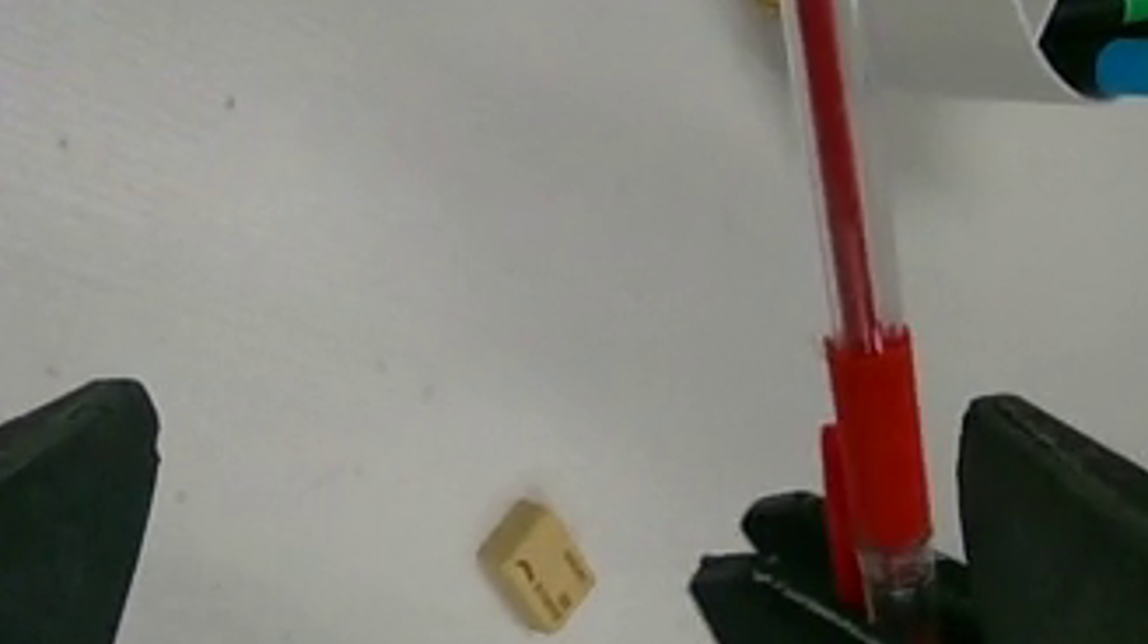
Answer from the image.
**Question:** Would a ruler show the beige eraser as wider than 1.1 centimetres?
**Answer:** yep

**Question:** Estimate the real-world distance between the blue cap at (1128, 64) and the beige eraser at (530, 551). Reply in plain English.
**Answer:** Straight line: 21.6 centimetres.

